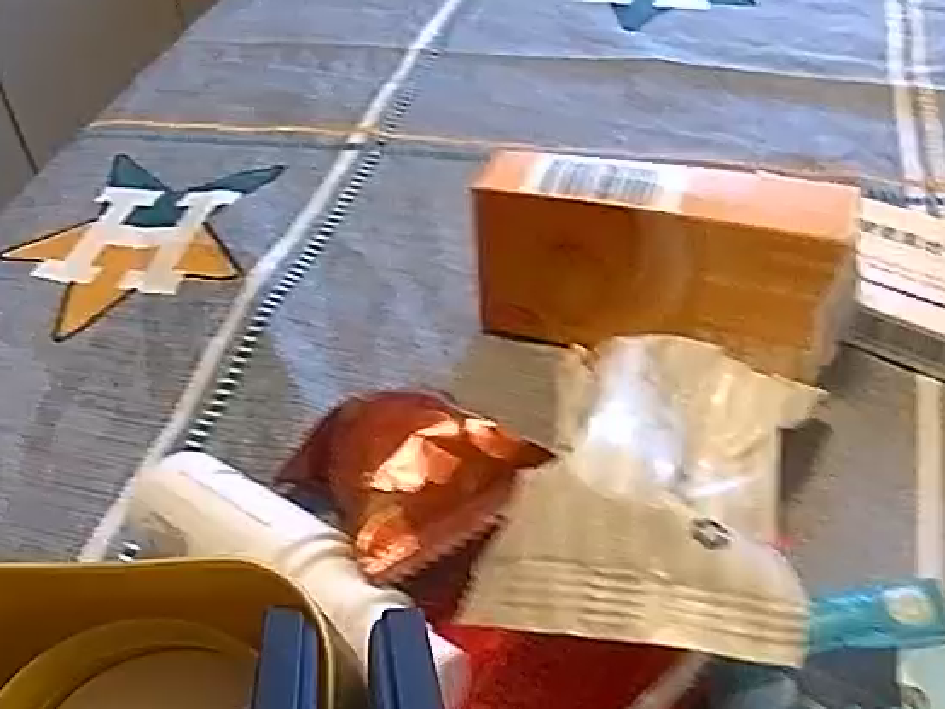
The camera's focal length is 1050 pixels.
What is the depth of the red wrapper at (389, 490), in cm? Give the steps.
Real span ≈ 3.6 cm
Endpoints: (347, 534), (466, 412)
Span in pixels = √((466 − 347)² + (534 − 412)²) = 170 px
Distance from the camera = focal length × real span ÷ span in pixels = 1050 × 3.6 ÷ 170 = 22.2 cm
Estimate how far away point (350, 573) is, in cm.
20.7
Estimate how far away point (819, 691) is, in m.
0.180
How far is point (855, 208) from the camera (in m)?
0.243
